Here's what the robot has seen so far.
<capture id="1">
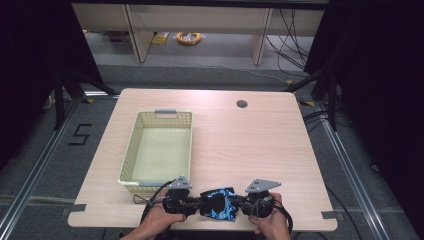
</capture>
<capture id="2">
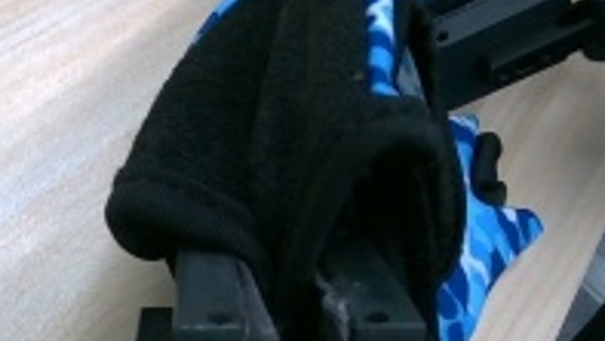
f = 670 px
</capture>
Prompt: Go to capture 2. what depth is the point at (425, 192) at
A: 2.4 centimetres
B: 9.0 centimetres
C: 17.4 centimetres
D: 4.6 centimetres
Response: B

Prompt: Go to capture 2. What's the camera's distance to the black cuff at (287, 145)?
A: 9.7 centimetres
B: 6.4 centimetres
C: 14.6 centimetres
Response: A

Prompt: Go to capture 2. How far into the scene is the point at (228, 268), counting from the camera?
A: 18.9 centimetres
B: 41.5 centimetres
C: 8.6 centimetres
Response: C

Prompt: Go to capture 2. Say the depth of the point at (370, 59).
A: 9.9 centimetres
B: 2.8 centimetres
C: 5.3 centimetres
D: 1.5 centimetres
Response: A

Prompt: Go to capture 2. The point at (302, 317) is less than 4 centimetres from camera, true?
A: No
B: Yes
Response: A

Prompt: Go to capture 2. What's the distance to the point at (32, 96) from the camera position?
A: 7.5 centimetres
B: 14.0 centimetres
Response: B

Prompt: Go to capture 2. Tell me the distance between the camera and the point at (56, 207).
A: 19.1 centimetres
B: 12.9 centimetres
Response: B

